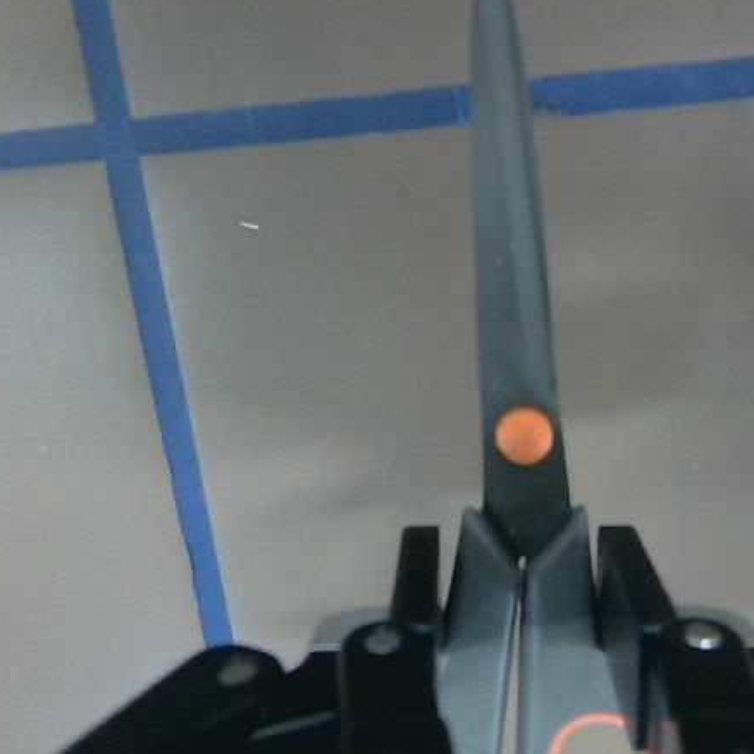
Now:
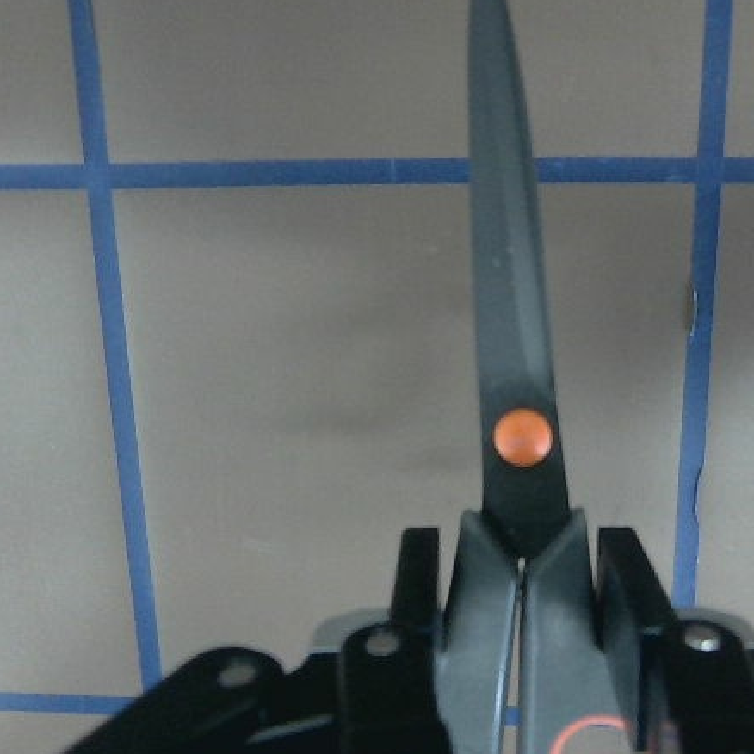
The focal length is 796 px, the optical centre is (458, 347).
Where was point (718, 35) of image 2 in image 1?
out of view
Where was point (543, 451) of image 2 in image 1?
moved
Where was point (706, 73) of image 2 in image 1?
out of view
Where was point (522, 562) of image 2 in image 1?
moved
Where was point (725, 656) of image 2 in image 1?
on the gripper
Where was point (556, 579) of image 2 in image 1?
moved
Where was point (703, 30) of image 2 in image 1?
out of view
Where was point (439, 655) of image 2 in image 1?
moved
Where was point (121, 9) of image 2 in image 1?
out of view
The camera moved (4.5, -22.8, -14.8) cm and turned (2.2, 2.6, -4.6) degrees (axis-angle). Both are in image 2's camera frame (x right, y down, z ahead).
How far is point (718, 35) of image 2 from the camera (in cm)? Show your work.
Match in image 1: out of view, so can't triangulate
Depth by eye ≈ 30.1 cm
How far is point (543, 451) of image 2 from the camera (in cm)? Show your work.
Match in image 1: it moved, so can't triangulate
Depth by eye ≈ 14.2 cm
